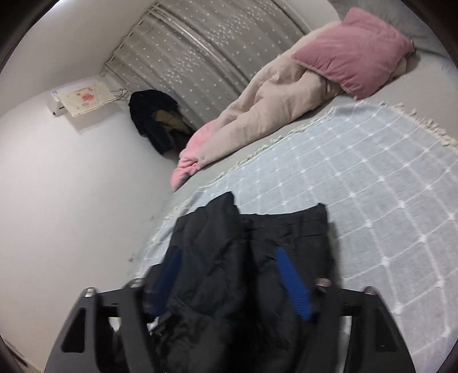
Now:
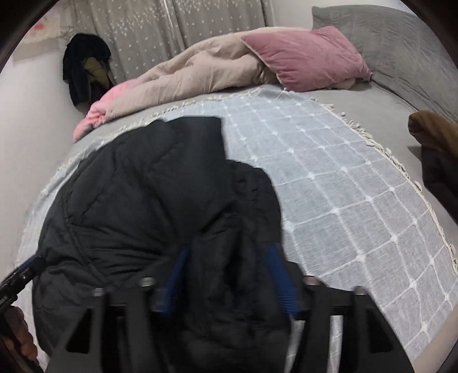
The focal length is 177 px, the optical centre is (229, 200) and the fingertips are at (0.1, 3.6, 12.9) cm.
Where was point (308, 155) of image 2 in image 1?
[397, 180]
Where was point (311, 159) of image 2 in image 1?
[400, 183]
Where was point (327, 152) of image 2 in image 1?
[412, 170]
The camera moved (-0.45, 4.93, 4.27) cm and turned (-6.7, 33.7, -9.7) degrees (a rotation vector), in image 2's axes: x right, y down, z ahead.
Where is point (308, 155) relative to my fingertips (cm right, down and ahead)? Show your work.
Same point in image 1: (397, 180)
Lens distortion: too large to triangulate
Estimated depth ≈ 27.7 cm
Right of the camera ≈ 13.6 cm
Down from the camera ≈ -7.7 cm
Offset = (right, down, depth) - fingertips = (13.6, -7.7, 27.7) - (0.1, 3.6, 12.9) = (13.5, -11.3, 14.8) cm
Between the fingers? no
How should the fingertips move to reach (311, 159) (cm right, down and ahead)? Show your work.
Same point in image 1: (400, 183)
Lens distortion: too large to triangulate
Estimated depth ≈ 27.1 cm
Right of the camera ≈ 13.9 cm
Down from the camera ≈ -7.0 cm
Offset = (right, down, depth) - fingertips = (13.9, -7.0, 27.1) - (0.1, 3.6, 12.9) = (13.8, -10.6, 14.2) cm
Between the fingers? no
